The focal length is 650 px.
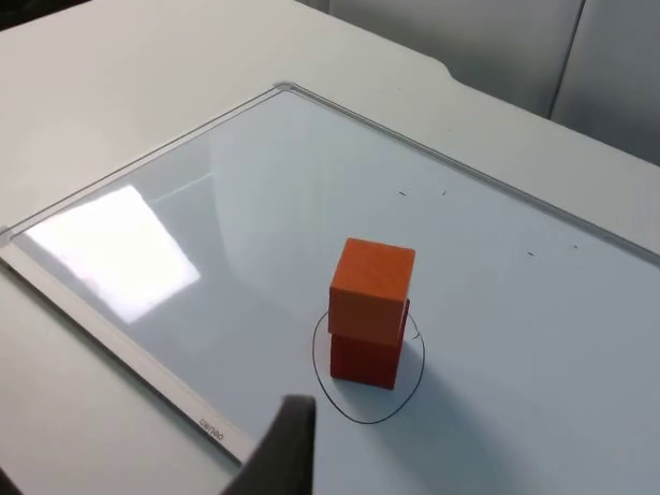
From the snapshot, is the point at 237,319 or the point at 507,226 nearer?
the point at 237,319

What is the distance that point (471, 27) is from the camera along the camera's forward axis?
876mm

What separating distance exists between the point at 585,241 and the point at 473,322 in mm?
161

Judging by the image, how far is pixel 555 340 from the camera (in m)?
0.53

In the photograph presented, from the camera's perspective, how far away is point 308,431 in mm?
104

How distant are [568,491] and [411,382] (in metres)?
0.13

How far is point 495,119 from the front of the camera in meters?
0.78

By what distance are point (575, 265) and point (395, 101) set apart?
1.045 ft

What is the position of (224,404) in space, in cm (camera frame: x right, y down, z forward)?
(-7.6, 11.3, 46.9)

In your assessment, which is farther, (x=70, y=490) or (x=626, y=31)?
(x=626, y=31)

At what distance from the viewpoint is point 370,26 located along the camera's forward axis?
999mm

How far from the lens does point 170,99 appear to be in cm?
77.8

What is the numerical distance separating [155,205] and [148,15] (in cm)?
43.4

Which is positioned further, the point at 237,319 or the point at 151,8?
the point at 151,8

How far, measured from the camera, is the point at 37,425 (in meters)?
0.45

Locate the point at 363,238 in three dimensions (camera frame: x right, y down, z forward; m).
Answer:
(0.031, -0.008, 0.605)

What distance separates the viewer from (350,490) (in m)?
0.43

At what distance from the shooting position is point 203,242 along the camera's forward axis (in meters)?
0.59

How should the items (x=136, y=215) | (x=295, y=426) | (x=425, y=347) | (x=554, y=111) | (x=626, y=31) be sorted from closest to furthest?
(x=295, y=426) < (x=425, y=347) < (x=136, y=215) < (x=626, y=31) < (x=554, y=111)

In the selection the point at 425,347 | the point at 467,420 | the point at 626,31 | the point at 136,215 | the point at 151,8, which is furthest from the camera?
the point at 151,8

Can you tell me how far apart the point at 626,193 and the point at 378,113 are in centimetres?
28.6

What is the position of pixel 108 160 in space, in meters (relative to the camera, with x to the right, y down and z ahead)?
(-0.229, -0.090, 0.684)

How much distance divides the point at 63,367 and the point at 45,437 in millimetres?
59
